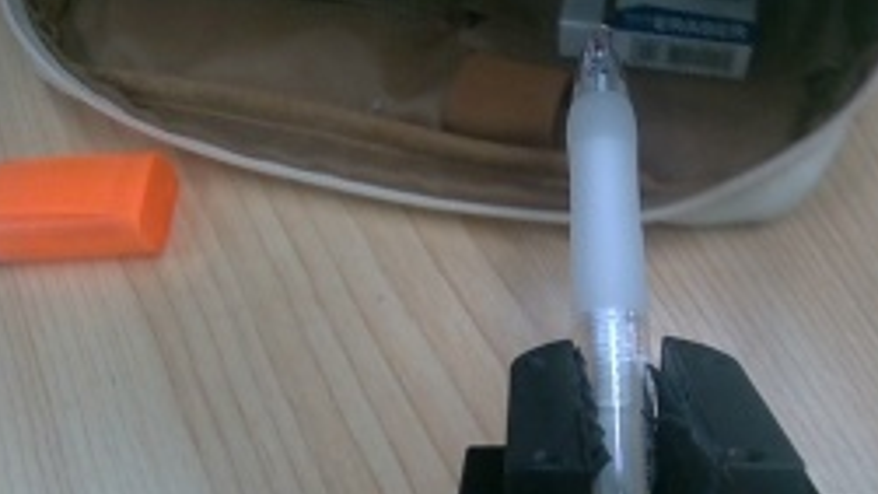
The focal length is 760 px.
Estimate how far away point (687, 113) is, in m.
0.17
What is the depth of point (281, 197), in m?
0.18
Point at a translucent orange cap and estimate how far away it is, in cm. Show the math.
Location: (64, 208)
Opposite edges: (72, 160), (76, 258)
Span in the image = sqrt((76 - 72)^2 + (258 - 160)^2) = 98 px
Physical span ≈ 2.2 cm
Depth = focal length * physical span / span in the image = 760 * 2.2 / 98 = 17.1 cm
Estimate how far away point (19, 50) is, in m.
0.21
